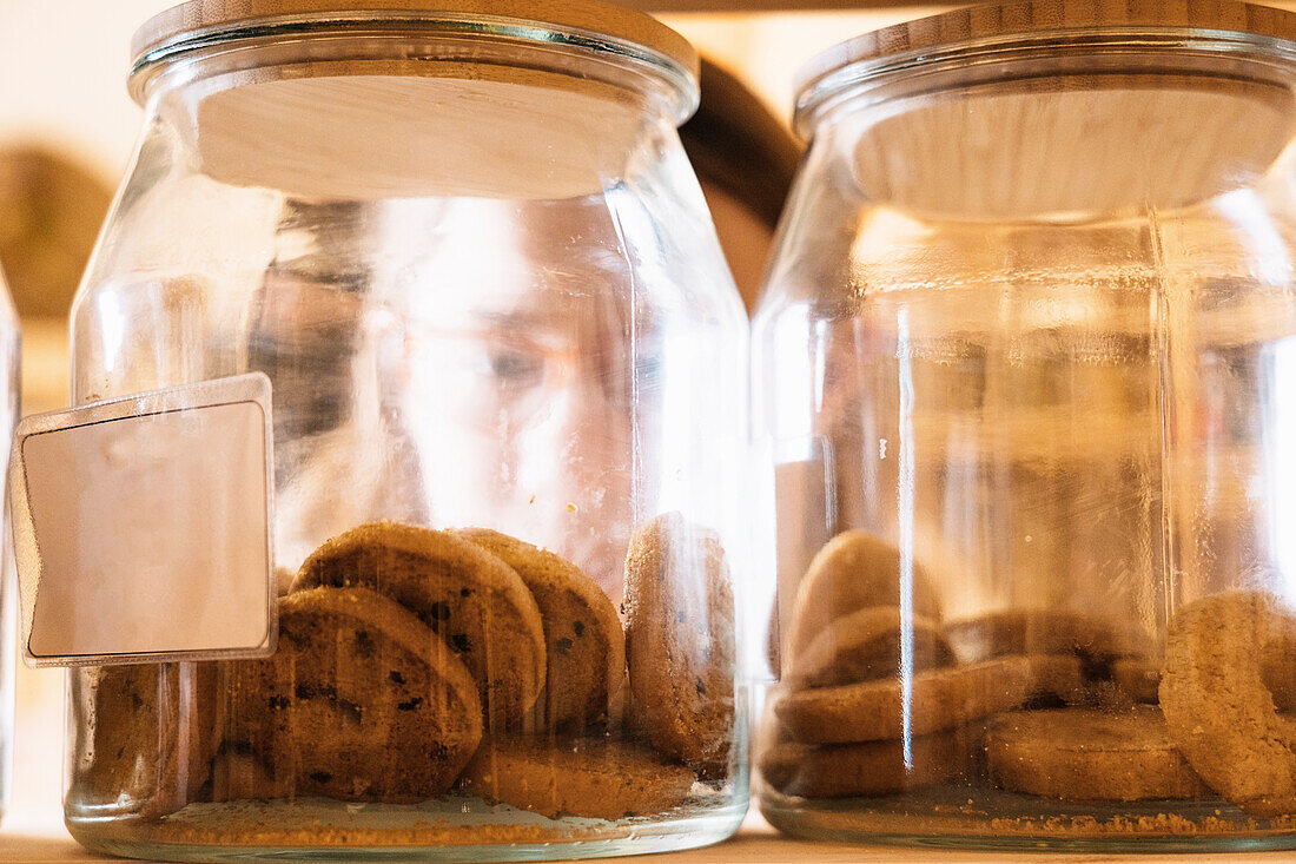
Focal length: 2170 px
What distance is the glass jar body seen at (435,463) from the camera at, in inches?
21in

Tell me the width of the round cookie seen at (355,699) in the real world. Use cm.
6cm

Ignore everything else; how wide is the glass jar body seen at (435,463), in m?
0.17m

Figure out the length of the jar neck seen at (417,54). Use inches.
6in

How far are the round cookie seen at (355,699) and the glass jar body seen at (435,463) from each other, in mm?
64mm

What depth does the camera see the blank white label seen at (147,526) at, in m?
0.54m

